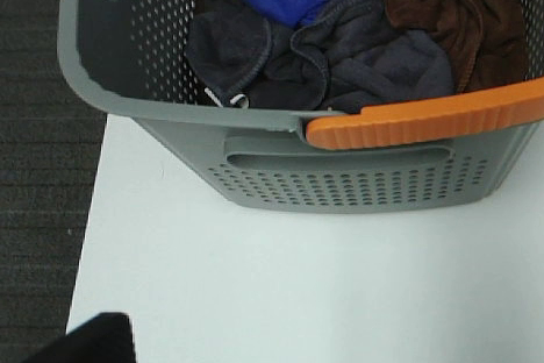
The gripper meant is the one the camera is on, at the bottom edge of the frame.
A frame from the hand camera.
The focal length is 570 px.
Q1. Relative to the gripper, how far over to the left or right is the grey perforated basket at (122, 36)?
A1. 125 mm left

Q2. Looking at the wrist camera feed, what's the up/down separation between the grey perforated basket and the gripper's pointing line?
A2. 43 mm up

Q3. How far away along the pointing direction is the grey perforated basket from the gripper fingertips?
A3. 238 mm

